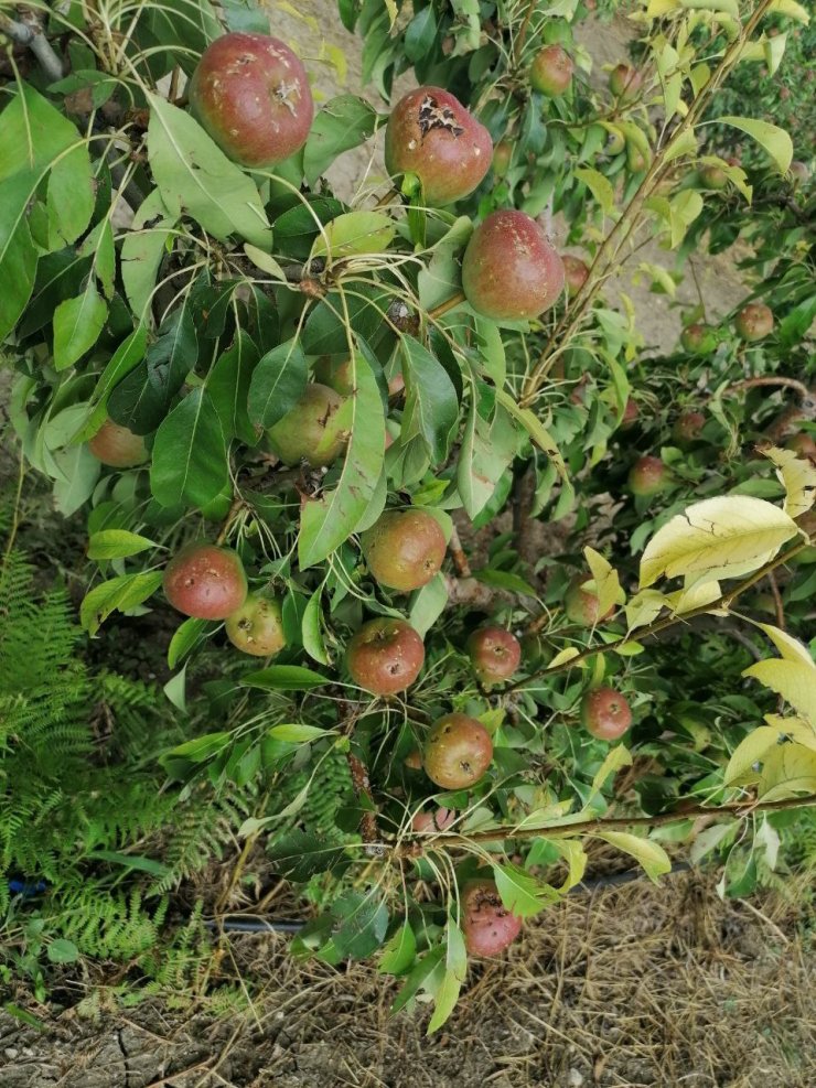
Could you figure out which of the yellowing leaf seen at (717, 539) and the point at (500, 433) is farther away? The point at (500, 433)
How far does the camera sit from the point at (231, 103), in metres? 0.454 m
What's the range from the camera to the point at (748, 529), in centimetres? 45.8 cm
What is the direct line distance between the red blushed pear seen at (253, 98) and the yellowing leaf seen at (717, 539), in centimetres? 28.1 cm
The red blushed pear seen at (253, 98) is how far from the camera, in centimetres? 45.4 cm
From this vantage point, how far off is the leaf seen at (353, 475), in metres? 0.508 m
